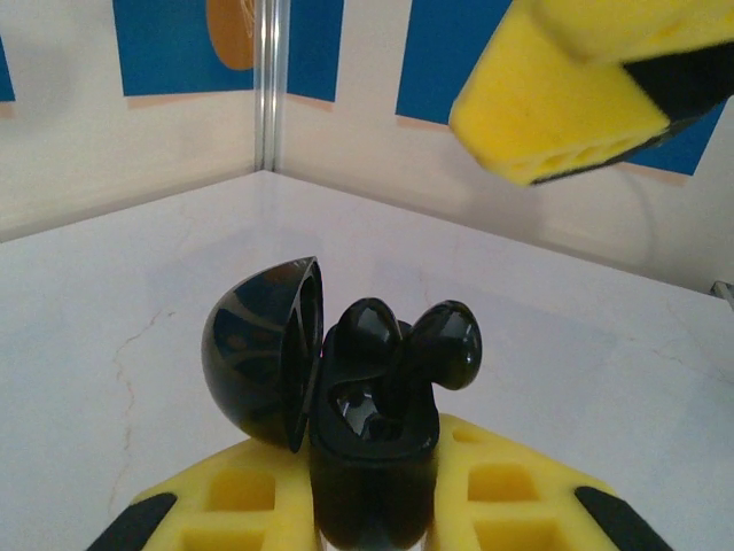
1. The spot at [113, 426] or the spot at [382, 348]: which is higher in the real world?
spot at [382, 348]
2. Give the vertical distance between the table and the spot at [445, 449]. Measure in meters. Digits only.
0.170
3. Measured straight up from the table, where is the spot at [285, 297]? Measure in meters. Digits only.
0.189
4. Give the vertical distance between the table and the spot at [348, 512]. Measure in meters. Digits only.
0.166
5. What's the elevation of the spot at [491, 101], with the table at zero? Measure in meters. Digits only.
0.216
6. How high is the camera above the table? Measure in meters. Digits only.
0.225
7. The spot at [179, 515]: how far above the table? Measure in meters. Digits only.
0.168
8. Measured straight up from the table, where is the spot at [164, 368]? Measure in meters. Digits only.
0.000
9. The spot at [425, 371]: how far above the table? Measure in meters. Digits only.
0.179
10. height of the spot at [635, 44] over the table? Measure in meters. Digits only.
0.229
